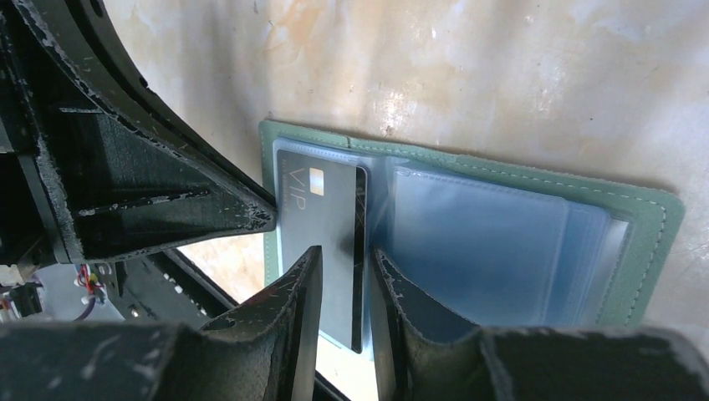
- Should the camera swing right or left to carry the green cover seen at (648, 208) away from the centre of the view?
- left
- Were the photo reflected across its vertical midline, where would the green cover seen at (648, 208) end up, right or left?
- left
